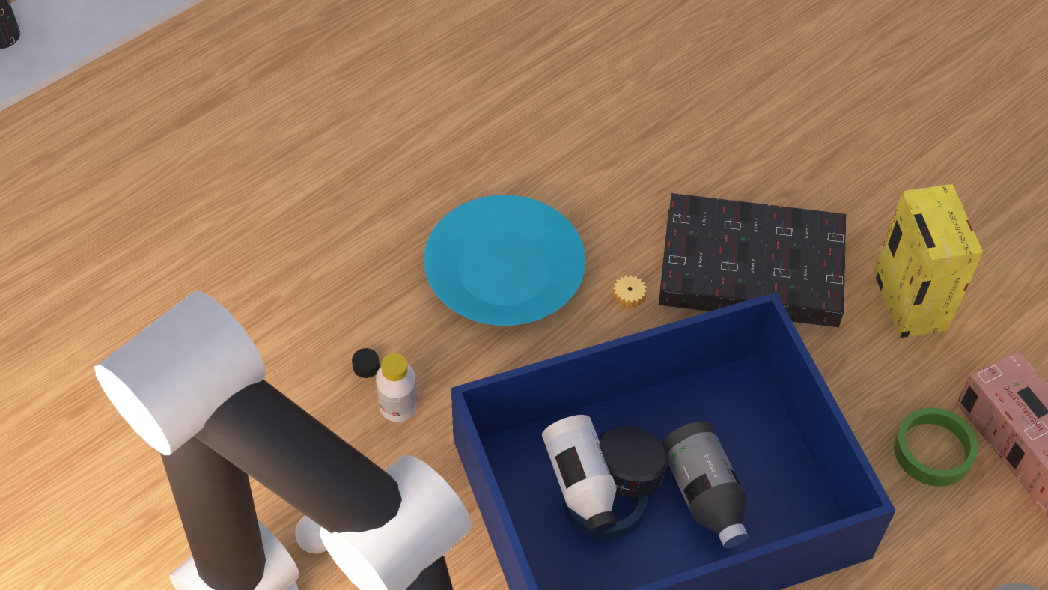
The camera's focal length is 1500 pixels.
Q: How far from the camera would you say the spot at pixel [644, 145] is? Reply in plain English.
A: The camera is separated from the spot at pixel [644, 145] by 204 centimetres.
Q: Where along the depth axis is the cap @ [365, 363], counting from the camera? Reply in plain English.
A: The estimated depth of the cap @ [365, 363] from the camera is 182 centimetres.
Q: The plate @ [504, 260] — depth? Reply in plain English.
A: The distance from the camera to the plate @ [504, 260] comes out to 192 centimetres.
Q: Determine whether the spot at pixel [805, 511] is positioned at a distance of less than 370 centimetres from the camera. (yes/no)
A: Yes.
Q: how far away is the bottle @ [707, 481] from the camera in this shot
Reply in plain English.
A: The bottle @ [707, 481] has a depth from the camera of 168 centimetres.
